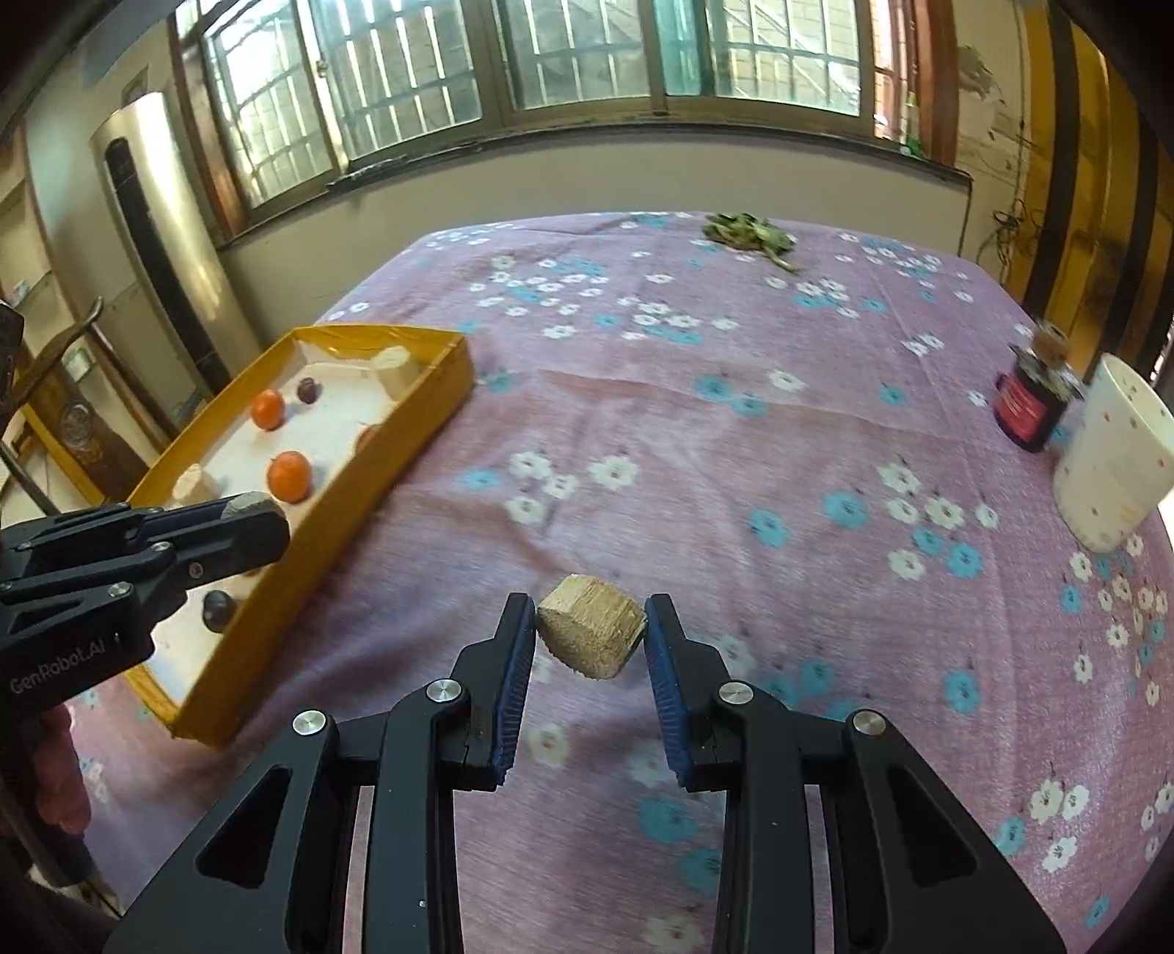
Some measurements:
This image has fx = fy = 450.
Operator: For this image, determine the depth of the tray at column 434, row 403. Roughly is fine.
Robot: 278 mm from the camera.
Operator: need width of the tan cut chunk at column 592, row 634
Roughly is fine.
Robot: Around 27 mm, I'd say.
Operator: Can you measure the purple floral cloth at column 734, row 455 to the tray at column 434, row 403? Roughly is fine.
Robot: About 187 mm.
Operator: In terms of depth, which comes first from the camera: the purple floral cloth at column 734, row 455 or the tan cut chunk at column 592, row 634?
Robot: Closer: the tan cut chunk
